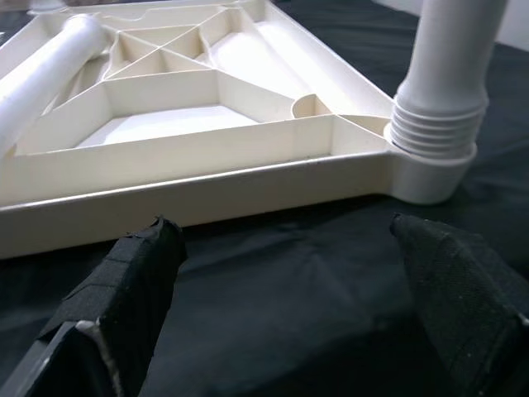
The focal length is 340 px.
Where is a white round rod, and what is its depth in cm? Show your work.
Pixel: (441, 101)
Edge pixels: (410, 67), (483, 82)
Size in the image = sqrt((483 - 410)^2 + (82 - 67)^2) = 75 px
Physical size: about 3.6 cm
Distance = focal length * physical size / size in the image = 340 * 3.6 / 75 = 16.3 cm
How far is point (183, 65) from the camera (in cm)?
30.8
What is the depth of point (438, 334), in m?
0.078
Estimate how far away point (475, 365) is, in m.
0.066
